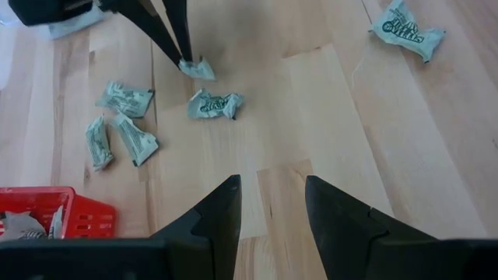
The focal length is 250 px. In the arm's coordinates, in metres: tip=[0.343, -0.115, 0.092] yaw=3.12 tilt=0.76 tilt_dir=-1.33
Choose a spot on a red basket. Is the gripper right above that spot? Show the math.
Red basket: at (46, 216)
Spot straight below the gripper: (293, 209)
Offset right in the picture ≈ -0.238 m
Offset up in the picture ≈ 0.000 m
Picture right, in the arm's axes = (cos(yaw), sin(yaw)) = (cos(3.12), sin(3.12)) = (-1.000, 0.022)
Picture up, in the arm's axes = (-sin(yaw), cos(yaw)) = (-0.022, -1.000)
Move = offset right × picture right + offset up × picture up = -0.238 × (-1.000, 0.022) + 0.000 × (-0.022, -1.000) = (0.238, -0.005) m
New position = tip + move = (0.343, -0.115) + (0.238, -0.005) = (0.581, -0.120) m
Length of the move = √(0.238² + (-0.005)²) = 0.238 m
Lined up (within 0.02 m)? 0.238 ≥ 0.02, so no
